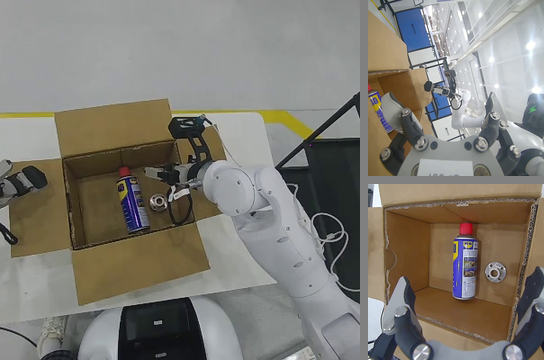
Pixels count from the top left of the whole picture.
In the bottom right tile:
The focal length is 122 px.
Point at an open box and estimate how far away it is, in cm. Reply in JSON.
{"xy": [406, 263], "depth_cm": 33.4}
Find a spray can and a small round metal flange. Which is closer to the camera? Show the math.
Spray can: at (465, 267), depth ≈ 30.4 cm
Small round metal flange: at (495, 272), depth ≈ 33.5 cm
Comparison: 30.4 < 33.5
Closer to the camera: spray can
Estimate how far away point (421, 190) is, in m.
0.202
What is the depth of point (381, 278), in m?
0.289
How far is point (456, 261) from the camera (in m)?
0.309
